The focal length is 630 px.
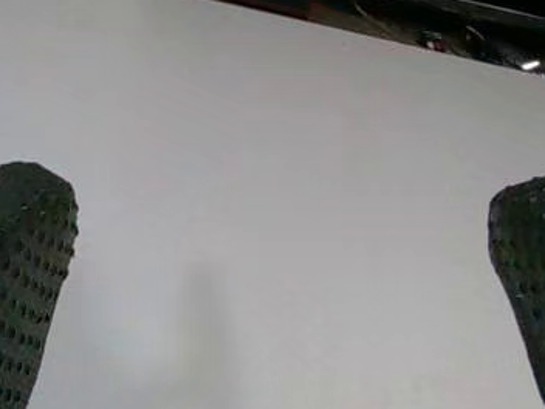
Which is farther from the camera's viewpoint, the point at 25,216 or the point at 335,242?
the point at 335,242

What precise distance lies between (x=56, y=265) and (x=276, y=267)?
219 mm

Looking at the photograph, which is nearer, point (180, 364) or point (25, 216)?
point (25, 216)

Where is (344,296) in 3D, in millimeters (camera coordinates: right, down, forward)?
(33, 42, 301)

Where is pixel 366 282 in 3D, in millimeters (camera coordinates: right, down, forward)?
(45, 37, 311)

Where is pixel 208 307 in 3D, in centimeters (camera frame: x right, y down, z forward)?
(-2.8, 4.4, 27.5)

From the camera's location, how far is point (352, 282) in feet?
1.014

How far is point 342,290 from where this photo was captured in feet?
0.996

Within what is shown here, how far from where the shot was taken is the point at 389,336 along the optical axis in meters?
0.284

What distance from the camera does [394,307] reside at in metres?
0.300

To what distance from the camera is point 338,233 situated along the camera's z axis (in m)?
0.342

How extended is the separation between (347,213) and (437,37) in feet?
3.157

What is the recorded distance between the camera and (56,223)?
0.088m

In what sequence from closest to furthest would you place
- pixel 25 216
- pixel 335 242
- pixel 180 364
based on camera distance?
pixel 25 216 < pixel 180 364 < pixel 335 242

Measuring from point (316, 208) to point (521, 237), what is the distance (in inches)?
10.35

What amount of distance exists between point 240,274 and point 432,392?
9.6cm

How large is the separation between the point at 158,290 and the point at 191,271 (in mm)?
20

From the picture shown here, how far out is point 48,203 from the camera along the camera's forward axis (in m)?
0.085

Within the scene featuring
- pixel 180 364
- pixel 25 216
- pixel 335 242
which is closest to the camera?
pixel 25 216

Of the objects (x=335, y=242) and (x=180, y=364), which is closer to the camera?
(x=180, y=364)

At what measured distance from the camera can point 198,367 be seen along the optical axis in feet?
0.812

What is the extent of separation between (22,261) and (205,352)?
7.14 inches

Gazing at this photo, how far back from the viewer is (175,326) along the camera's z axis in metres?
0.263
